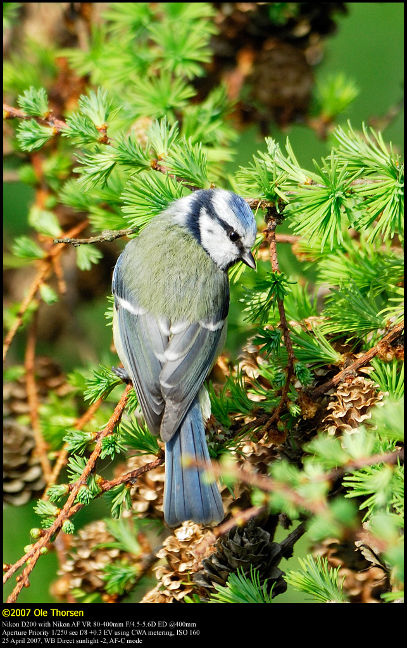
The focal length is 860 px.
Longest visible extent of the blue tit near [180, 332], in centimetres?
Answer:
Roughly 12.3 cm.
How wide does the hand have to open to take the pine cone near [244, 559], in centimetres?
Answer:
Roughly 2.7 cm.
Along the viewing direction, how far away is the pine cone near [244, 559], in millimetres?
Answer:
Roughly 256 mm.
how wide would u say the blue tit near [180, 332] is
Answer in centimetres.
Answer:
Roughly 4.0 cm.
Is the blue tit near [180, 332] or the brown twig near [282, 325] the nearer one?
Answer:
The brown twig.
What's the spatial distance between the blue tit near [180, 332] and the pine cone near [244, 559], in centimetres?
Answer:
Roughly 9.1 cm.
